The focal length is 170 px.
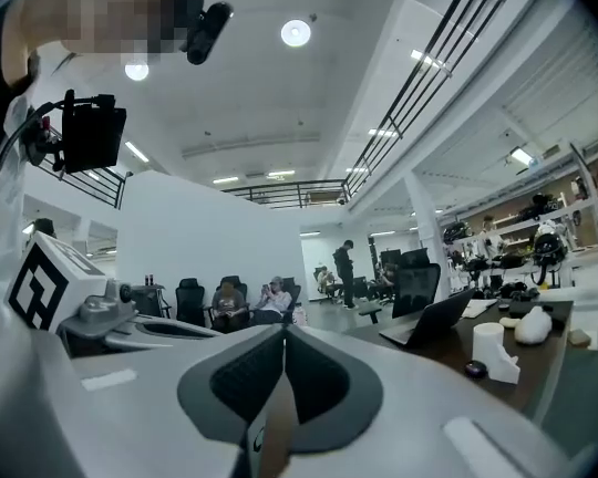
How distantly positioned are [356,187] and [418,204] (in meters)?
2.729

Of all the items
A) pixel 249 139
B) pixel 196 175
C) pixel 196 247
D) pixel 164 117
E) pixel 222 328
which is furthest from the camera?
pixel 196 175

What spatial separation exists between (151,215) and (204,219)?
1.225 metres

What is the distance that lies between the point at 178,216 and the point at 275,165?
16.234ft

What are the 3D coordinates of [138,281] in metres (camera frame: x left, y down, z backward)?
(2.938, 0.777, -2.276)

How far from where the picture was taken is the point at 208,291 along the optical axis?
2471 mm

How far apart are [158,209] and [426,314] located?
13.032 feet

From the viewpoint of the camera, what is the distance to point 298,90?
3726mm

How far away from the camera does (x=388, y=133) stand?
2.953m

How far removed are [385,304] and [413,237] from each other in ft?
9.088

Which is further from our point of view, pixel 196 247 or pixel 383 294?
pixel 383 294

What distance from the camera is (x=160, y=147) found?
4121 millimetres

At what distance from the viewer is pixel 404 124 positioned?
95.69 inches

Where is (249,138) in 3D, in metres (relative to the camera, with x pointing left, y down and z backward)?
(1.692, -3.539, -5.248)

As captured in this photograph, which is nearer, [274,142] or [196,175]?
[274,142]

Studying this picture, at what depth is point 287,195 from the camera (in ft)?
15.875

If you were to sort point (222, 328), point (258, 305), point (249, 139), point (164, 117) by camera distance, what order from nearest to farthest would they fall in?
point (222, 328), point (258, 305), point (164, 117), point (249, 139)

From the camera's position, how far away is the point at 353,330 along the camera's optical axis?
0.821 m

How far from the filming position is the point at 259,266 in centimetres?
269.9

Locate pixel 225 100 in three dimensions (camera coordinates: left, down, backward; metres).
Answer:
(1.986, -3.892, -3.633)

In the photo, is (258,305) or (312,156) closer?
(258,305)

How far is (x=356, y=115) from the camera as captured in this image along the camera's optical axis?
3.992m

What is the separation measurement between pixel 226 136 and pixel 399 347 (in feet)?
21.548
